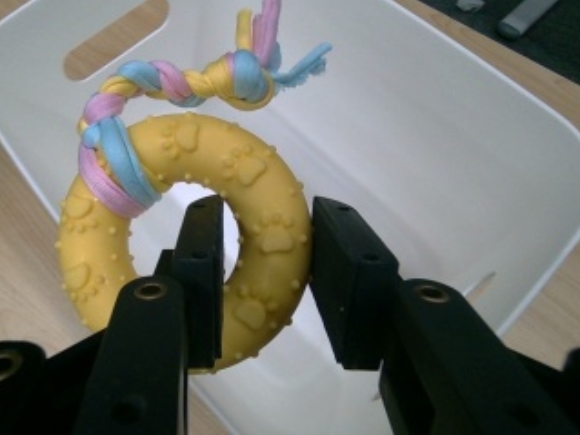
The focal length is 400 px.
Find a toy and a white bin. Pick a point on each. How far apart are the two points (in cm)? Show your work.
Toy: at (186, 148), depth ≈ 9.5 cm
White bin: at (408, 135), depth ≈ 23.7 cm
Gap across the image ≈ 12.0 cm
Depth gap = 23.7 - 9.5 = 14.2 cm
Distance = √(gap across the image² + depth gap²) = √(12.0² + 14.2²) = 18.6 cm
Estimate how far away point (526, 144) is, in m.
0.176
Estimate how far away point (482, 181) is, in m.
0.209
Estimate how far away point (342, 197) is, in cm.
30.4
